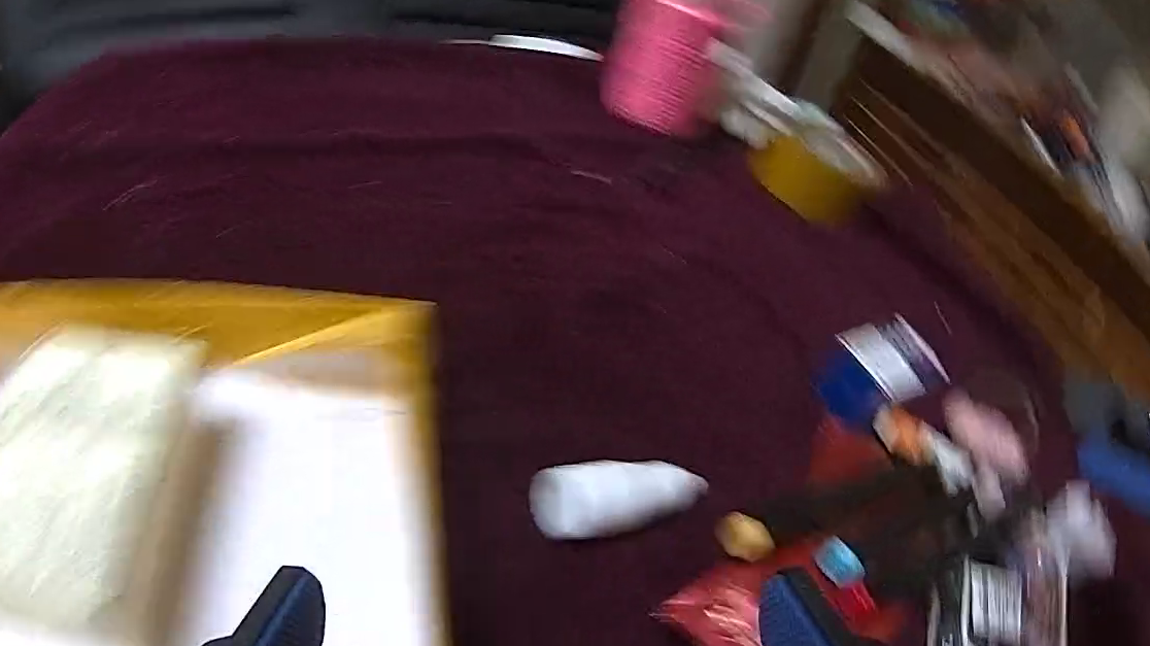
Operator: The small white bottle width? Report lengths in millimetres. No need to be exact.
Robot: 27 mm.
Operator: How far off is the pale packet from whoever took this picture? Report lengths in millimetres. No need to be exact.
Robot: 153 mm.
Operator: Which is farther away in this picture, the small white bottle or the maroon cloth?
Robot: The maroon cloth.
